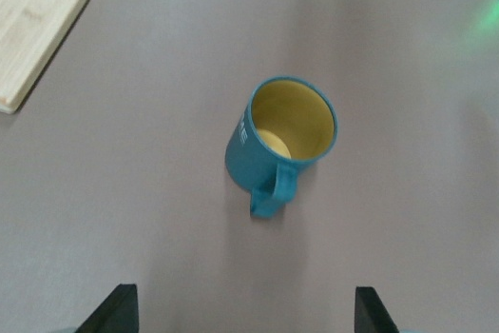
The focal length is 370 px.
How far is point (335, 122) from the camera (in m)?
0.33
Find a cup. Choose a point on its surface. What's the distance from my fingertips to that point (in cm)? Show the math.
Where the fingertips would meet: pixel (247, 293), depth ≈ 16.4 cm
Cup: pixel (285, 128), depth ≈ 37.9 cm
Forward = object depth − fingertip depth = 37.9 − 16.4 = 21.5 cm
Right of the fingertips ≈ 2.5 cm
Down from the fingertips ≈ -8.8 cm
Total distance = √(forward² + right² + down²) = √(21.5² + 2.5² + (-8.8)²) = 23.4 cm
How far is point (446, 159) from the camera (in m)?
0.49
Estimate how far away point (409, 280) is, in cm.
39.2
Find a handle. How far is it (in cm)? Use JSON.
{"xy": [266, 203], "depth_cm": 32.8}
